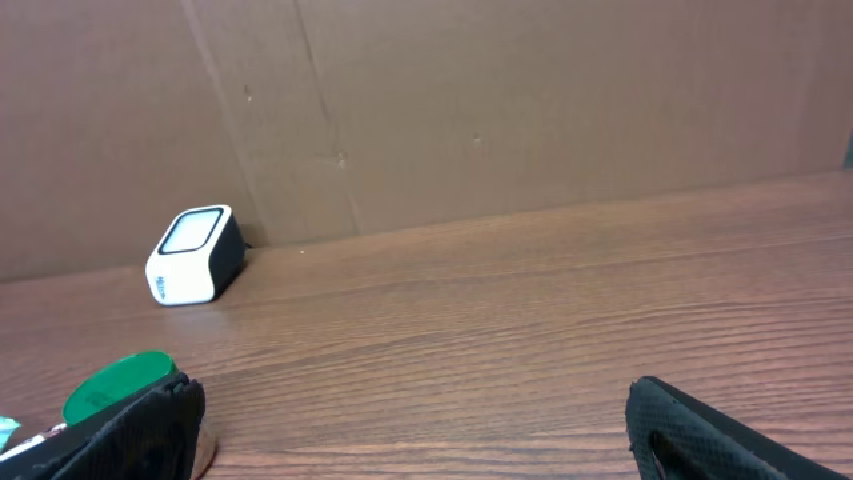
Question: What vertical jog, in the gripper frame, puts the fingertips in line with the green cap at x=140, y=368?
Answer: You'd move 0.135 meters down.

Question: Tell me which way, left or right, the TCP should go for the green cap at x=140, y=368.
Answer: It's left for the green cap at x=140, y=368.

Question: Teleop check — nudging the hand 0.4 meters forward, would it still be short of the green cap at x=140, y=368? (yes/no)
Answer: no

